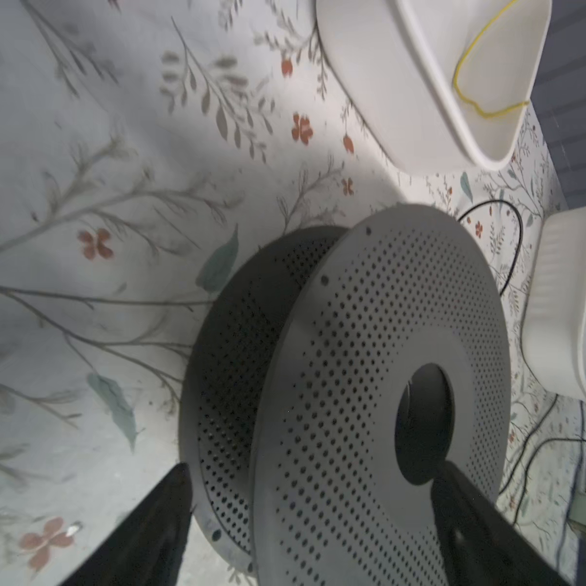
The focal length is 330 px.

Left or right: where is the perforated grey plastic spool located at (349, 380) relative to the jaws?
right
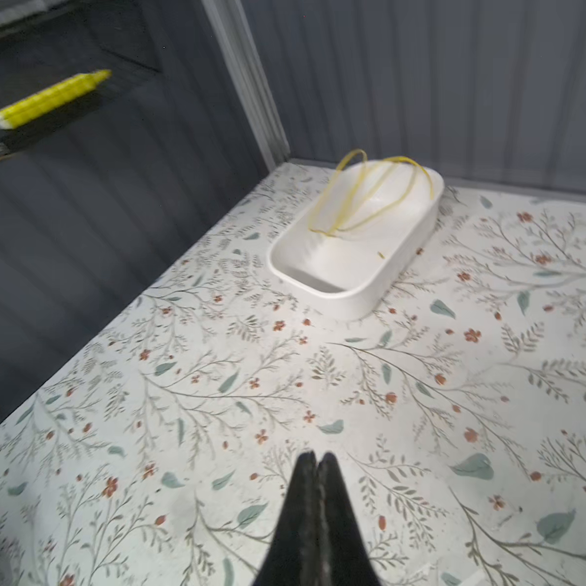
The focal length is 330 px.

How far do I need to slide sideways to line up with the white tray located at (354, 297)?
right 4.3 centimetres
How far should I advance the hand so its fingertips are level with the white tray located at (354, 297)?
approx. 25.7 centimetres
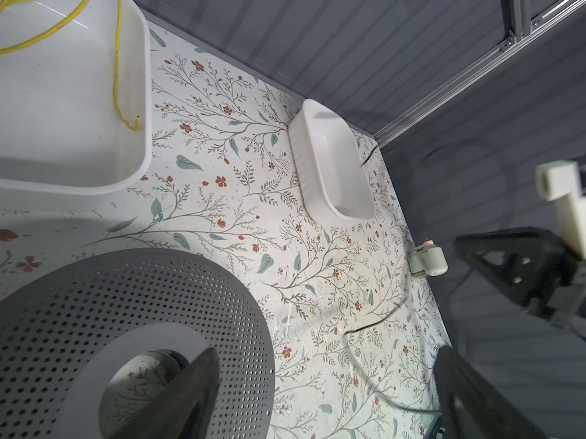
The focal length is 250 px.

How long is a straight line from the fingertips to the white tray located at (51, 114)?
approx. 33.1 centimetres
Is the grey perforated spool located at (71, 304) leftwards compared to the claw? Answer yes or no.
yes
